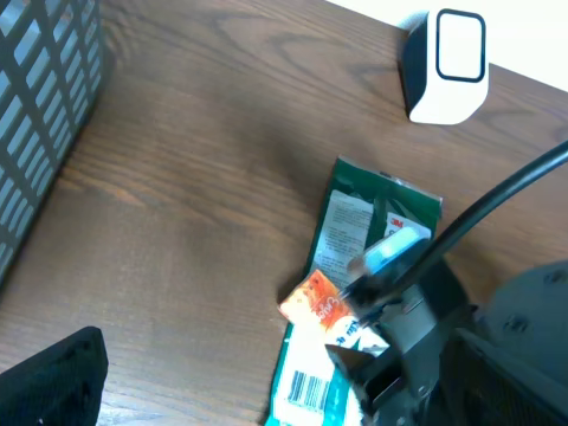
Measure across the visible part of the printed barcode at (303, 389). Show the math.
Real size ≈ 3.4 cm
Edges: (291, 387), (325, 395)
Apparent size = √((325 − 291)² + (395 − 387)²) = 35 px
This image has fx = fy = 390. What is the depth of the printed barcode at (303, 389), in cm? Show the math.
Depth = focal length × real size ÷ apparent size = 390 × 3.4 ÷ 35 = 37.9 cm
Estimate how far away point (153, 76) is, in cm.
43.4
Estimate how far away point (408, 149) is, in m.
0.492
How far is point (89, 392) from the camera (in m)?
0.087
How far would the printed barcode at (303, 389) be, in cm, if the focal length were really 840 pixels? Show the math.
Depth = focal length × real size ÷ apparent size = 840 × 3.4 ÷ 35 = 81.6 cm
